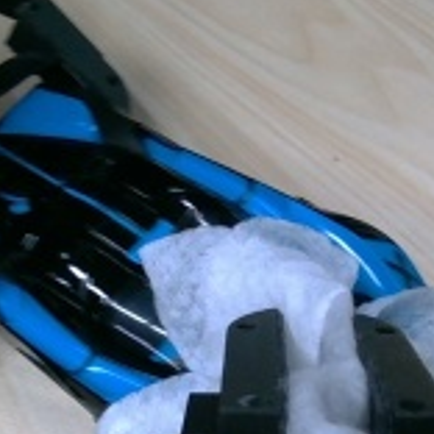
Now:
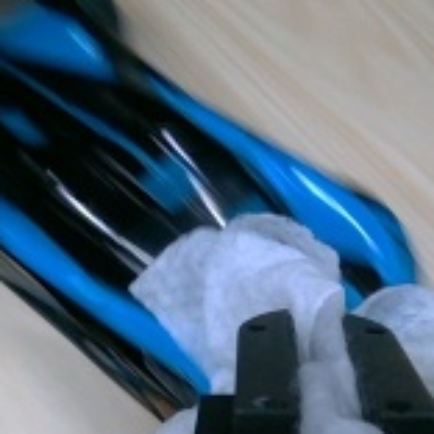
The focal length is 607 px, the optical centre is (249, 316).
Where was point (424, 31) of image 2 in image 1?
out of view
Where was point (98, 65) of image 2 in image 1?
[95, 138]
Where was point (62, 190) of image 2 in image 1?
[65, 267]
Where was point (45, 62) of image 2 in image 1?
[48, 146]
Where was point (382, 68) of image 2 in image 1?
[398, 82]
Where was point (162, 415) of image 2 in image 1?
out of view
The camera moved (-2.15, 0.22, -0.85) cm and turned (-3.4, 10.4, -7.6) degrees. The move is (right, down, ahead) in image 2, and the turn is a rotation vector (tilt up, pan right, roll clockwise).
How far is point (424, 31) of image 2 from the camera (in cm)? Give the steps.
Same point in image 1: out of view, so can't triangulate
Depth ≈ 20.8 cm
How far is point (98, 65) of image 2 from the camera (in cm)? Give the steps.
Same point in image 1: (95, 138)
Lens distortion: small
Corrected for the turn = (95, 138) rotated by (3.4, -10.4, 7.6) degrees = (-3, 57)
Parallax in x = -3 - 98 = -101 px
Pixels from centre = -3 - 249 = -252 px
Depth = (focal length × move right - pixels from centre × move ahead) / parallax = (607 × (-2.15) - (-252) × (-0.85)) / (-101) = (-1305.05 - 214.2) / (-101) = -1519.25 / (-101) = 15.0 cm
